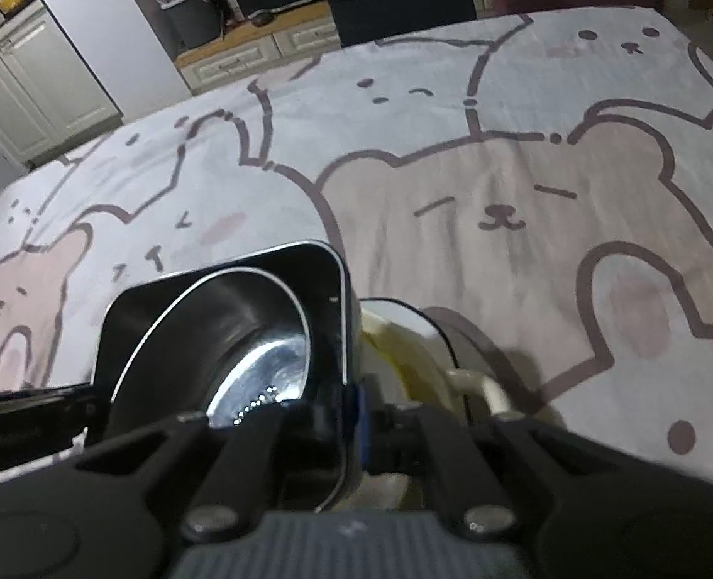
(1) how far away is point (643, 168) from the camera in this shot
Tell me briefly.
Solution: The distance from the camera to point (643, 168) is 331 mm.
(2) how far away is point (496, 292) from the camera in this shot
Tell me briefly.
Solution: The distance from the camera to point (496, 292) is 316 mm.
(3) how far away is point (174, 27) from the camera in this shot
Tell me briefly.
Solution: The distance from the camera to point (174, 27) is 1926 mm.
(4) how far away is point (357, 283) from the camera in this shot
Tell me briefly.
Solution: The distance from the camera to point (357, 283) is 354 mm.
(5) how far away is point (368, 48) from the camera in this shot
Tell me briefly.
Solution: The distance from the camera to point (368, 48) is 538 mm.
